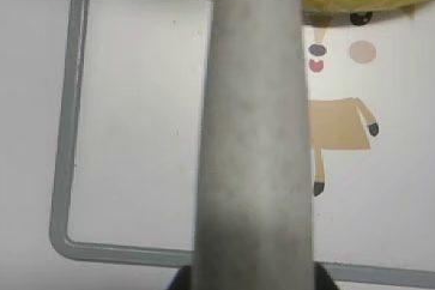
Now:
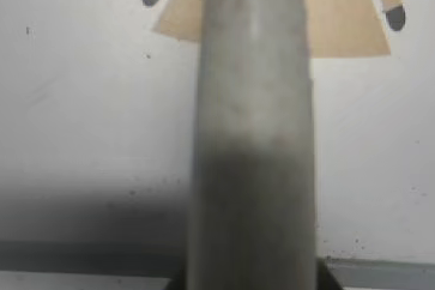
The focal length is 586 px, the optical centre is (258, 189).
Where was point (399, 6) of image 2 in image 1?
[375, 123]
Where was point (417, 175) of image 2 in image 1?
[385, 216]
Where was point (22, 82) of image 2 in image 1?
[167, 159]
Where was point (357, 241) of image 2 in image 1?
[351, 253]
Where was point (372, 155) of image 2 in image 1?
[360, 204]
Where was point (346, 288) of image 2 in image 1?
[344, 282]
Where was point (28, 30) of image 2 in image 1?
[173, 131]
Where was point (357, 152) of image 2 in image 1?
[352, 202]
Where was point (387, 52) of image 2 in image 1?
[368, 147]
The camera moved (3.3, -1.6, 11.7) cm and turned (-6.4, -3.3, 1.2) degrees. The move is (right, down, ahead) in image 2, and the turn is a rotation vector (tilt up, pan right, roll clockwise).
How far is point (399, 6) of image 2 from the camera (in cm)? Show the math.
Match in image 1: (375, 123)
Lens distortion: small
With the camera's turn undone = (375, 123) rotated by (6.4, 3.3, -1.2) degrees = (411, 51)
Shift in y = 51 - 6 = 45 px
Pixels from centre = 51 - 189 = -138 px
Depth = (focal length * move down - pixels from centre * move ahead) / shift = (586 * (-1.6) - (-138) * 11.7) / 45 = (-937.6 - (-1614.6)) / 45 = 677 / 45 = 15.0 cm
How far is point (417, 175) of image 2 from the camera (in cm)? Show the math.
Match in image 1: (385, 216)
Lens distortion: small
With the camera's turn undone = (385, 216) rotated by (6.4, 3.3, -1.2) degrees = (421, 147)
Shift in y = 147 - 175 = -28 px
Pixels from centre = 147 - 189 = -42 px
Depth = (focal length * move down - pixels from centre * move ahead) / shift = (586 * (-1.6) - (-42) * 11.7) / (-28) = (-937.6 - (-491.4)) / (-28) = -446.2 / (-28) = 15.9 cm
